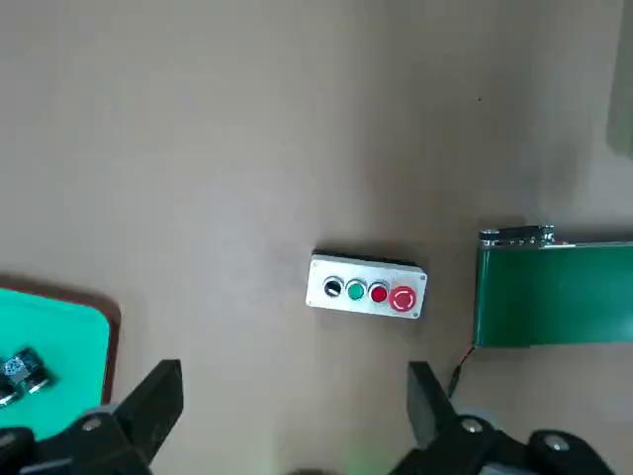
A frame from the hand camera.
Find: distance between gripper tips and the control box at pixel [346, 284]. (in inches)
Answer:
15.8 inches.
